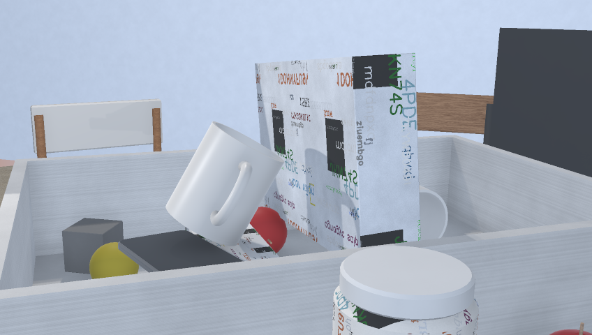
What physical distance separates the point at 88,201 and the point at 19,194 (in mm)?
168

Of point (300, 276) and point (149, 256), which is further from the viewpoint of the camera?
point (149, 256)

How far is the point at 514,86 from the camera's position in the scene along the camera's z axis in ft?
4.049

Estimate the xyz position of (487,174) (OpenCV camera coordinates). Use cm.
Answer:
(25.7, 1.0, 85.0)

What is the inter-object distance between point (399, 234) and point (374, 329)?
21.3 centimetres

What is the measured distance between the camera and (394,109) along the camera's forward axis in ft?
1.748

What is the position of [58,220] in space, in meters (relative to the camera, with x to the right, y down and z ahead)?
(-0.285, 0.064, 0.760)

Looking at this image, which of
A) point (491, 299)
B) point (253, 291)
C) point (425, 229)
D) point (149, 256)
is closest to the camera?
point (253, 291)

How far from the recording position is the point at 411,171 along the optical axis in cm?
54.6

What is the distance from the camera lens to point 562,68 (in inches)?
44.71

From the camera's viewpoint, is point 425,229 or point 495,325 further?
point 425,229

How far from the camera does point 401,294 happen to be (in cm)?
34.1

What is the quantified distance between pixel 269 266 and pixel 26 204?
363 millimetres

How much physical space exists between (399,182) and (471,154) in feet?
1.222

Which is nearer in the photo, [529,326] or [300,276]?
[300,276]

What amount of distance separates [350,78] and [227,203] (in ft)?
0.476

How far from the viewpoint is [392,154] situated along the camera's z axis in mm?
538

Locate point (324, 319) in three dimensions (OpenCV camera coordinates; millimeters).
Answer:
(21, 111, 462)

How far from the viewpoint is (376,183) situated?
53.7 cm

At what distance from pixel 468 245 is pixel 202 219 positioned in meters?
0.230

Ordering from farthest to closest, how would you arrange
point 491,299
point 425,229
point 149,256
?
point 425,229 → point 149,256 → point 491,299

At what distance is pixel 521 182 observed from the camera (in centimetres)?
78.6

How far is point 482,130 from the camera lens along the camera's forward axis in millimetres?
2457
